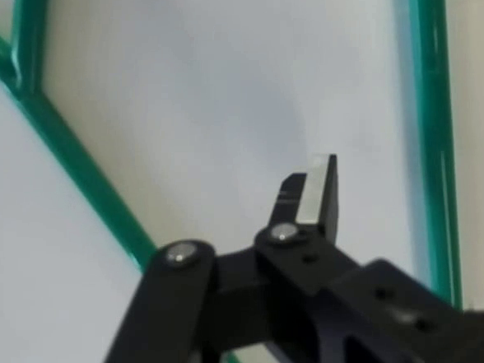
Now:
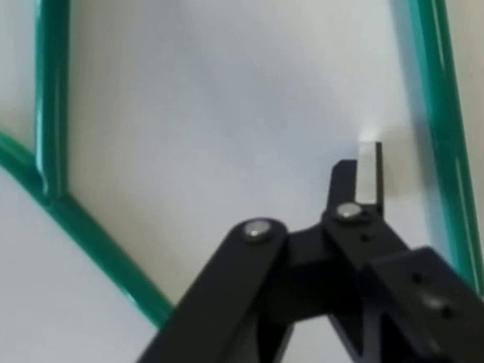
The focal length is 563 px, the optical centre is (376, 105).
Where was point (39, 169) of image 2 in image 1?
[15, 62]
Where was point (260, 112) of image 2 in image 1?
[242, 23]
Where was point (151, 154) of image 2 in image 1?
[128, 58]
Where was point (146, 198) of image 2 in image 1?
[120, 105]
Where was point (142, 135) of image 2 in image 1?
[121, 37]
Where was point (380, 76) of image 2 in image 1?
out of view
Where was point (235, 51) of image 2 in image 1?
out of view
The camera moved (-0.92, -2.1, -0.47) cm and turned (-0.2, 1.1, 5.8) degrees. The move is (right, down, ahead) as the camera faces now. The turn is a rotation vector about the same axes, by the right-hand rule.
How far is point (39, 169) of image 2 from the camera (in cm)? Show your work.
Match in image 1: (15, 62)
Lens distortion: small
Without the rotation = (15, 62) rotated by (0.2, -1.1, -5.8) degrees = (-3, 97)
Shift in y = 97 - 169 = -72 px
Pixels from centre = 97 - 105 = -8 px
Depth = (focal length * move down - pixels from centre * move ahead) / shift = (563 * (-2.1) - (-8) * (-0.47)) / (-72) = (-1182.3 - 3.76) / (-72) = -1186.06 / (-72) = 16.5 cm
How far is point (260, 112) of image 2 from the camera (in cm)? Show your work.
Match in image 1: (242, 23)
Lens distortion: small
Without the rotation = (242, 23) rotated by (0.2, -1.1, -5.8) degrees = (223, 35)
Shift in y = 35 - 112 = -77 px
Pixels from centre = 35 - 105 = -70 px
Depth = (focal length * move down - pixels from centre * move ahead) / shift = (563 * (-2.1) - (-70) * (-0.47)) / (-77) = (-1182.3 - 32.9) / (-77) = -1215.2 / (-77) = 15.8 cm
